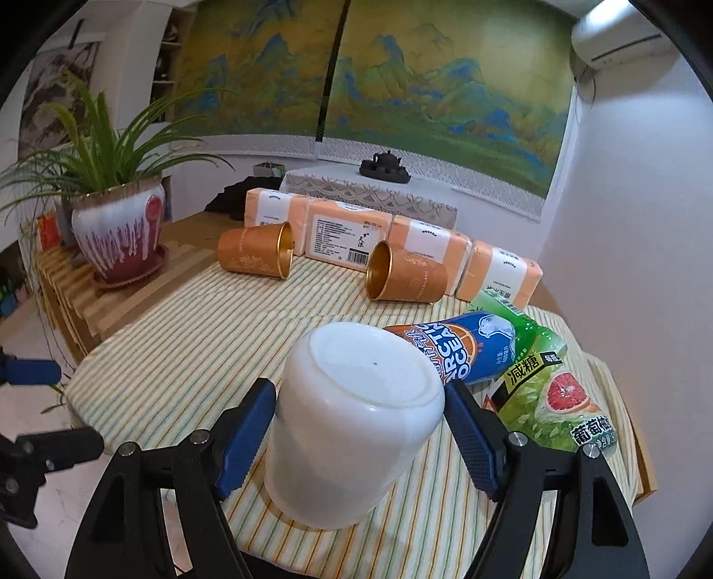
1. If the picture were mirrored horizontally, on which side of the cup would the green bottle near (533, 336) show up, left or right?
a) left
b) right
a) left
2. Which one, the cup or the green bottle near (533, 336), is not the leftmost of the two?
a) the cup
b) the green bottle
b) the green bottle
